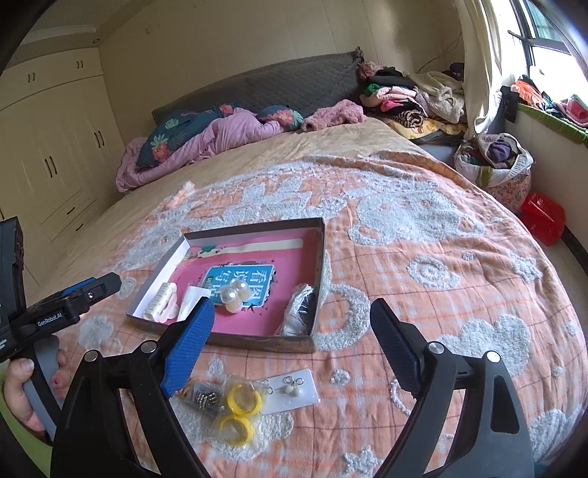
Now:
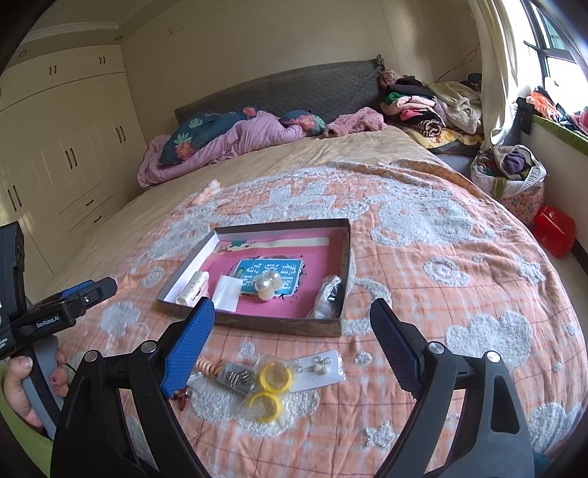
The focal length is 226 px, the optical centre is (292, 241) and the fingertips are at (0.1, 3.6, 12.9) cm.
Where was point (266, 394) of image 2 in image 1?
[235, 418]
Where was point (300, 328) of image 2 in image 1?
[269, 345]
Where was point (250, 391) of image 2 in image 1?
[219, 414]
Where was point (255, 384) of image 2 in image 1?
[224, 406]
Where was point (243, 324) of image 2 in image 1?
[211, 339]
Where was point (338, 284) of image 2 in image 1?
[309, 294]
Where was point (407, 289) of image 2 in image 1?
[389, 296]
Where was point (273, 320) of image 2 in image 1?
[238, 338]
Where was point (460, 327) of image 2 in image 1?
[450, 337]
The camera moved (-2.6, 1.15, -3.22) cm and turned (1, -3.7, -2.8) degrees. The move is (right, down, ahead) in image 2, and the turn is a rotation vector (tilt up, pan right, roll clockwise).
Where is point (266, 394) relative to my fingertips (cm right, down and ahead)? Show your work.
In image 1: (235, 418)
Lens distortion: too large to triangulate
Estimated depth ≈ 20.0 cm
Right of the camera ≈ -2.8 cm
Down from the camera ≈ 16.4 cm
From the fingertips = (right, down, depth) - fingertips = (-2.8, 16.4, 20.0) - (0.1, 3.6, 12.9) = (-2.9, 12.8, 7.1) cm
Between the fingers? no
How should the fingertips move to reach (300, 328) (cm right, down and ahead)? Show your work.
In image 1: (269, 345)
Lens distortion: too large to triangulate
Estimated depth ≈ 25.8 cm
Right of the camera ≈ 1.0 cm
Down from the camera ≈ 10.5 cm
From the fingertips = (right, down, depth) - fingertips = (1.0, 10.5, 25.8) - (0.1, 3.6, 12.9) = (0.9, 6.9, 12.9) cm
Between the fingers? no
